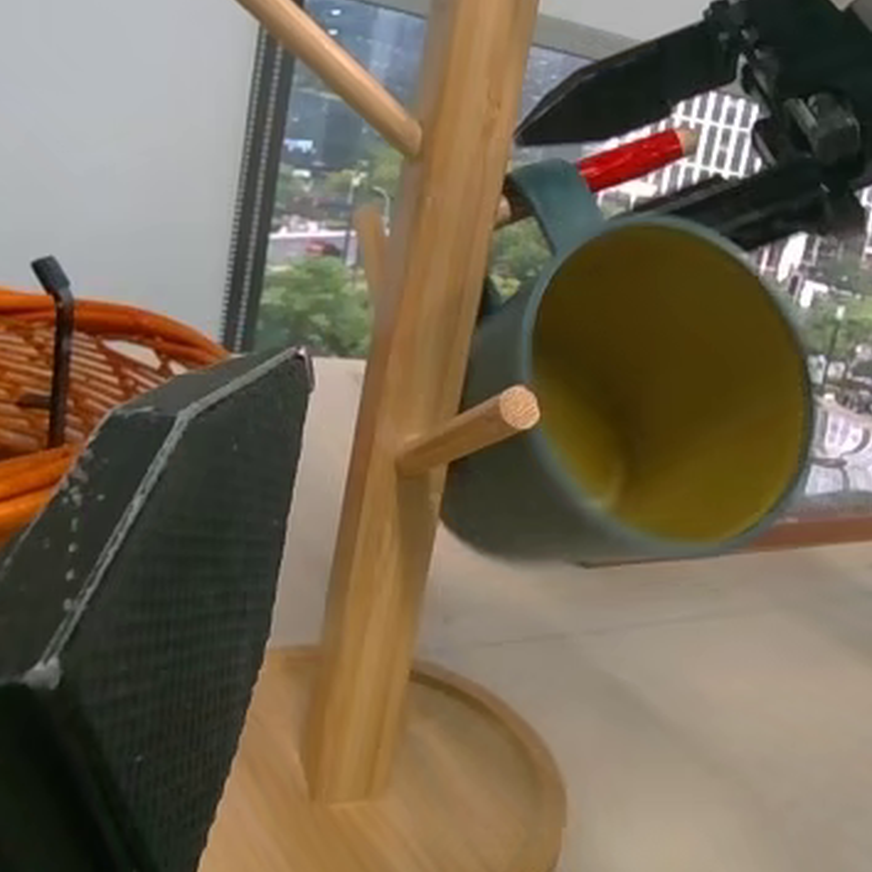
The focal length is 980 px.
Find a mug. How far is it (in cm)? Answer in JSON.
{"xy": [624, 486], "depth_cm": 27.6}
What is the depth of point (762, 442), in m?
0.25
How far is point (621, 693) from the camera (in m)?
0.37
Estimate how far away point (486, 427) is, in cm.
21.2
